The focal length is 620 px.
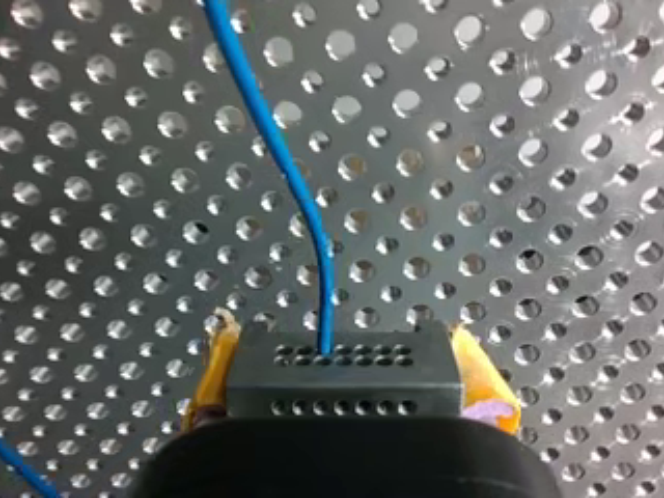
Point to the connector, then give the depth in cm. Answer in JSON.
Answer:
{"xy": [347, 384], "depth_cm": 11.2}

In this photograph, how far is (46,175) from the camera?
0.227m

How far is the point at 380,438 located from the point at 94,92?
6.80 inches

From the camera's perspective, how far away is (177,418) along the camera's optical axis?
269 millimetres

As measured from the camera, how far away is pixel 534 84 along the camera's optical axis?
0.659 feet

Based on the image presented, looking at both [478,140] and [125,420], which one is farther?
[125,420]

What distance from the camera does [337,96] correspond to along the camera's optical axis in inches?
8.15

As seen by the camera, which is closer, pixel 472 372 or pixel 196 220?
pixel 472 372

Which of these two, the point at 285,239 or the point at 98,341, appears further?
the point at 98,341

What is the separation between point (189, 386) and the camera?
261mm

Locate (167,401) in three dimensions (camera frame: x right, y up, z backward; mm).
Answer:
(-70, -65, -265)

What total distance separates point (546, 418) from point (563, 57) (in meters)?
0.142

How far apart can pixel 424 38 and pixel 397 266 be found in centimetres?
7.9

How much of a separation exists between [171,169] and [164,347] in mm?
76

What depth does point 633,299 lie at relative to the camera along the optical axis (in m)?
0.231

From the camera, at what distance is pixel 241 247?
232mm

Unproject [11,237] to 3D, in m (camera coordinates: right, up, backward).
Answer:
(-0.122, 0.004, -0.239)

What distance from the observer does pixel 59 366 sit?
0.861ft

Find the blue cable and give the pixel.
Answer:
[293, 181]
